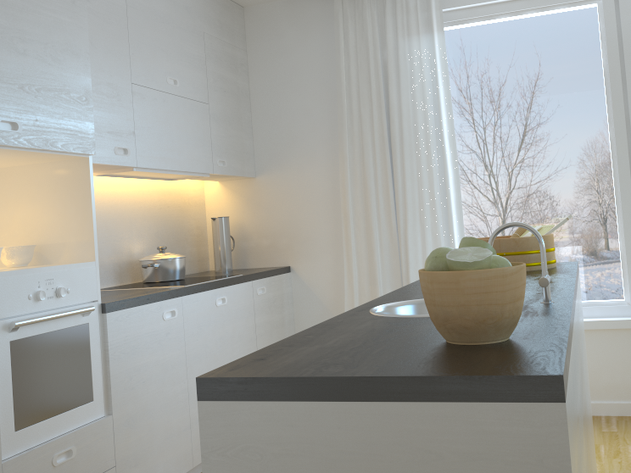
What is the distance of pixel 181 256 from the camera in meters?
4.21

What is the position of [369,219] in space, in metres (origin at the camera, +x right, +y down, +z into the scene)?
(0.33, -0.11, 4.64)

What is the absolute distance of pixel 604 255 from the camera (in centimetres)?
436

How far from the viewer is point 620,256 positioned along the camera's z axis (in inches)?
170

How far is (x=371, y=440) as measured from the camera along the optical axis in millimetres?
1197

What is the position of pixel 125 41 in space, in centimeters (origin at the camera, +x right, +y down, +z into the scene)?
(-93, -95, 363)

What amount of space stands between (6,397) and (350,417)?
174 centimetres

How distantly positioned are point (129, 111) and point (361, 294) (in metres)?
1.86

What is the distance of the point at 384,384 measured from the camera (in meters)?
1.19

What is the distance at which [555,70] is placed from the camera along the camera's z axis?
4405 millimetres

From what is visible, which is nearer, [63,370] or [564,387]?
[564,387]

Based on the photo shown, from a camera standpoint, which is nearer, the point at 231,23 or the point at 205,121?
the point at 205,121

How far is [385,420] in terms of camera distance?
119cm

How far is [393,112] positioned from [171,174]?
1402mm

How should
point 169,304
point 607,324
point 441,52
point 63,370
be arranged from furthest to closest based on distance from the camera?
point 441,52, point 607,324, point 169,304, point 63,370

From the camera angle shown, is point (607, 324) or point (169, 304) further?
point (607, 324)

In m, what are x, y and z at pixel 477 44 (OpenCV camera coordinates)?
(1.00, -1.18, 4.55)

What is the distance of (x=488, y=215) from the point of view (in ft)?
15.0

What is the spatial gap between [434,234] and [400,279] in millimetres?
347

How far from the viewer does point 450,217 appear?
14.7ft

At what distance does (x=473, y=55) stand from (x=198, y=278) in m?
2.15

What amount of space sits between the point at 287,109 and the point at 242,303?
1.39m

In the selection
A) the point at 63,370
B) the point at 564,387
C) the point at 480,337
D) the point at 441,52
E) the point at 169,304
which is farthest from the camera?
the point at 441,52
